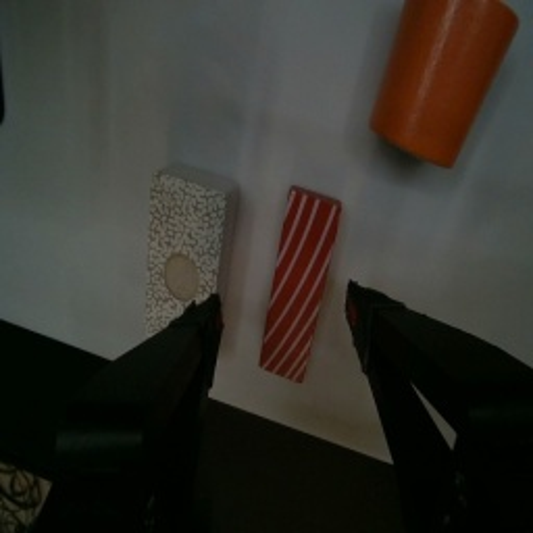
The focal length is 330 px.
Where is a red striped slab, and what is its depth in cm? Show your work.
Pixel: (311, 219)
Edge pixels: (274, 280), (321, 289)
Size in pixels = sqrt((321 - 274)^2 + (289 - 280)^2) = 48 px
Actual size ≈ 2.6 cm
Depth = focal length * actual size / size in pixels = 330 * 2.6 / 48 = 17.9 cm
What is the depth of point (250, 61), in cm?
16.7
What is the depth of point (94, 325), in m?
0.235
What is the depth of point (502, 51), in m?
0.120
